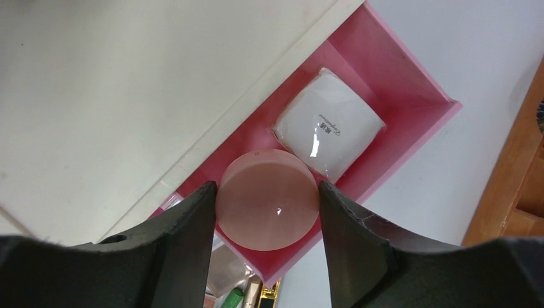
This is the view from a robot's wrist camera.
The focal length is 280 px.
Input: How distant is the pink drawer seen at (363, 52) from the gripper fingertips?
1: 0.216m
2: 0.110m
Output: 2
